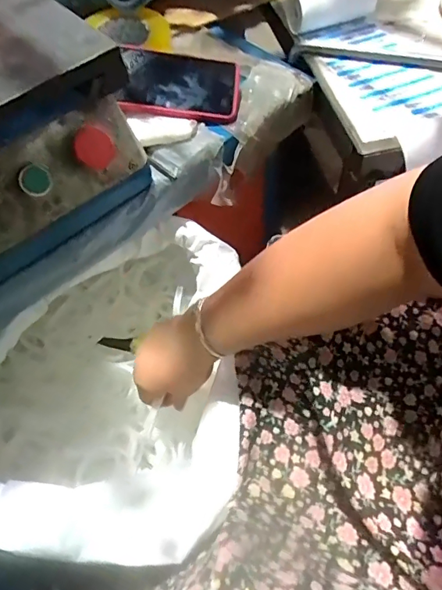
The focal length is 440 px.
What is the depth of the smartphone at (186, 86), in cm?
55.6
